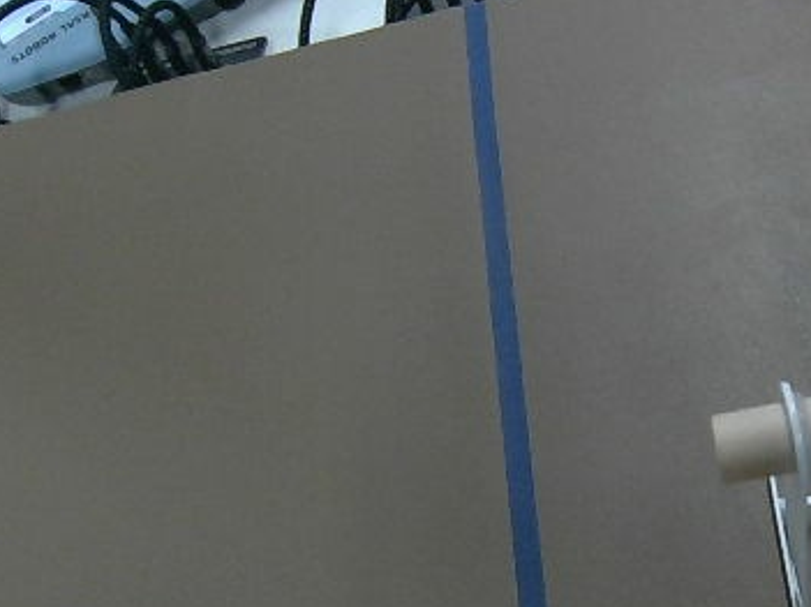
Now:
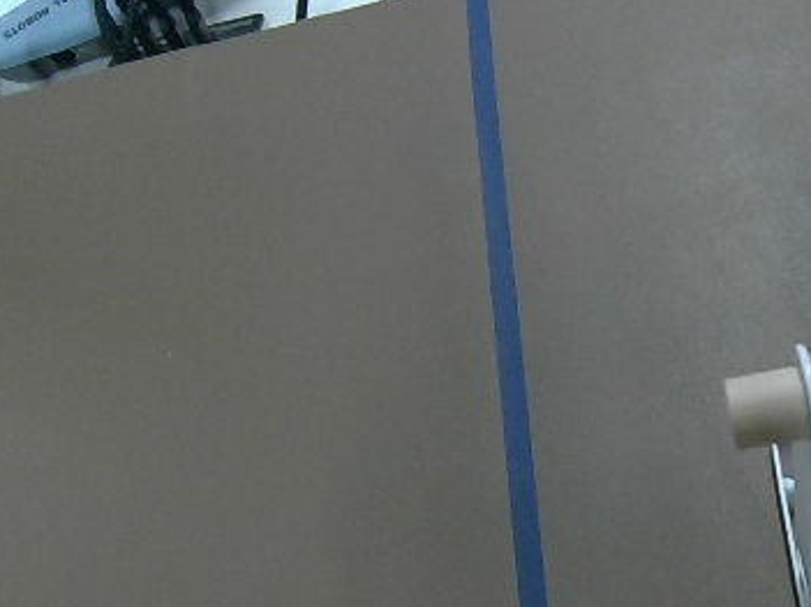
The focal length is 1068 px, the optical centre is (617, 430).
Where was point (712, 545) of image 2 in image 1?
[710, 564]
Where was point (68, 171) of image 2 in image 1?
[75, 197]
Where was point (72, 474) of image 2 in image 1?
[82, 496]
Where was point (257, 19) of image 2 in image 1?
[261, 42]
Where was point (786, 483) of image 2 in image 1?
[781, 503]
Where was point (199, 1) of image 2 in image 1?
[204, 24]
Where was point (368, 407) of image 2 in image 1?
[371, 429]
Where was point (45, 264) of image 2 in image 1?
[53, 288]
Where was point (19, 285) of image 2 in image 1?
[28, 309]
